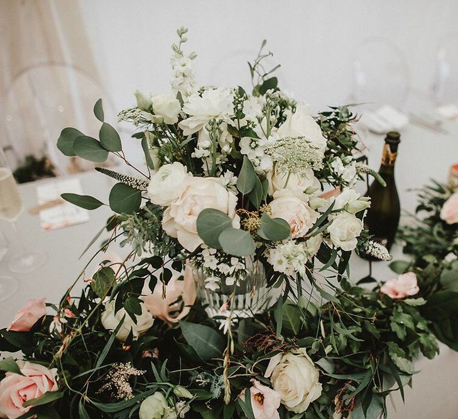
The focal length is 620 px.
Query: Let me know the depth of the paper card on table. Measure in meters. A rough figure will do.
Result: 1.7 metres
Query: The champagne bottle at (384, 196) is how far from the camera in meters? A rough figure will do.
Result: 1.5 metres
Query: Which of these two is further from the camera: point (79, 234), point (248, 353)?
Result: point (79, 234)
